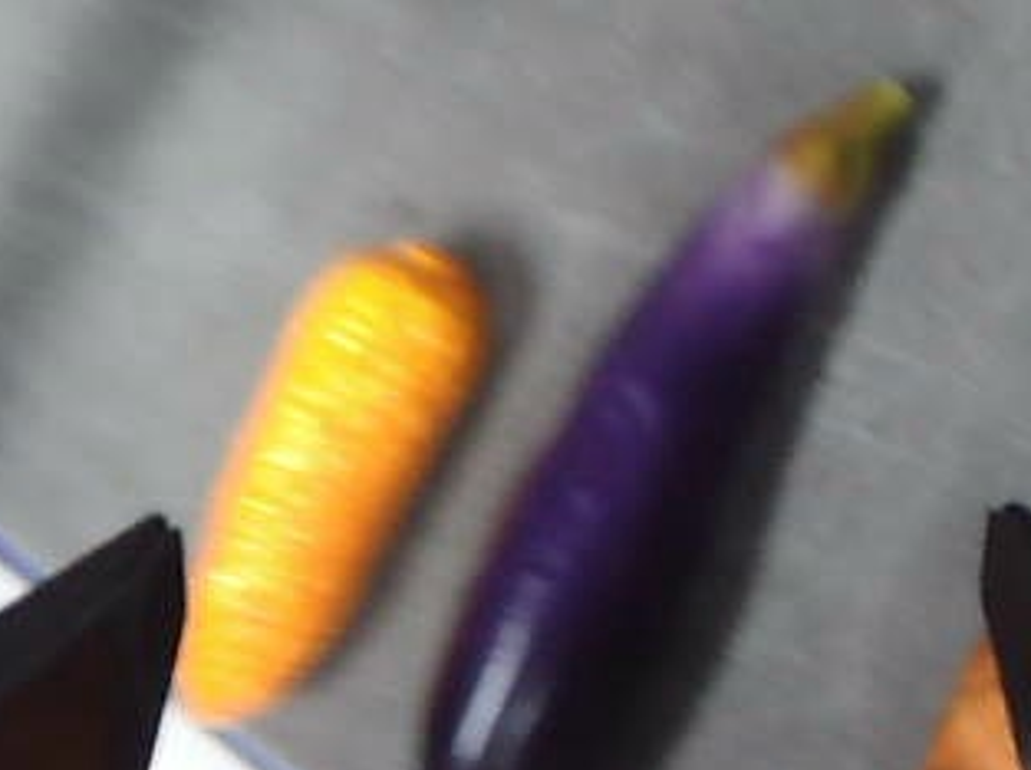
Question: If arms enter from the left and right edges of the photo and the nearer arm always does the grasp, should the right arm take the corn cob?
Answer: no

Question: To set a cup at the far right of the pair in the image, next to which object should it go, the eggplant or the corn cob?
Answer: the eggplant

